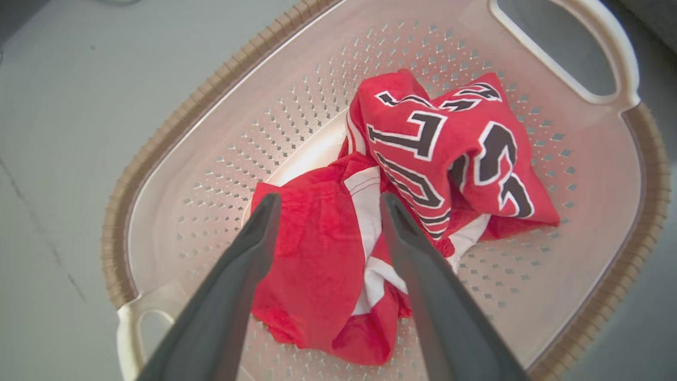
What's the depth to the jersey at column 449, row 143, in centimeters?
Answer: 12.8 centimeters.
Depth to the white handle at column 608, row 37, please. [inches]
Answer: 5.1 inches.
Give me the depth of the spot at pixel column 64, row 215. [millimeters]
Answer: 300 millimeters.
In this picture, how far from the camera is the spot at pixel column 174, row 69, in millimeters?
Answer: 314 millimeters.
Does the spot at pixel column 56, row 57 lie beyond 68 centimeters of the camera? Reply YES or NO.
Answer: NO.
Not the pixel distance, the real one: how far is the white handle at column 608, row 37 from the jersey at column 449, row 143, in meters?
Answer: 0.106 meters.
